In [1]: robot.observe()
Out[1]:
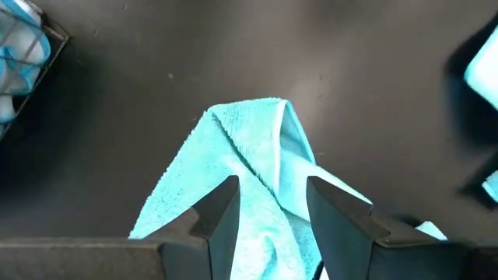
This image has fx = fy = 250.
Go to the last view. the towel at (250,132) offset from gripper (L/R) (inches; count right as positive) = -0.4
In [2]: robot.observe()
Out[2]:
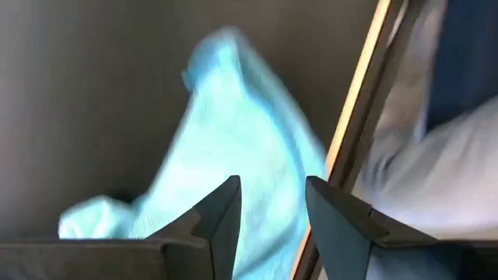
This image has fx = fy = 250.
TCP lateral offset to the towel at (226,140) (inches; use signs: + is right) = -1.1
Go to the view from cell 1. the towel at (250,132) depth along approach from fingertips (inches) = 4.1
